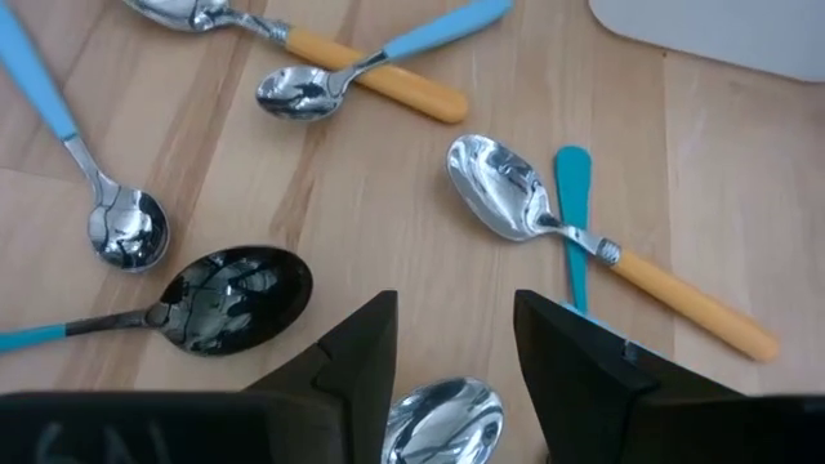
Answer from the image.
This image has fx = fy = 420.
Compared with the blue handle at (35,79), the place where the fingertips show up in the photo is lower.
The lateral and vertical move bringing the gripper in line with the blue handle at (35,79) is 176 mm to the left and 55 mm up.
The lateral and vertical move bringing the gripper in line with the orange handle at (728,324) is 143 mm to the right and 57 mm down.
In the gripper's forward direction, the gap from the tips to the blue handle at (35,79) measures 96 mm.
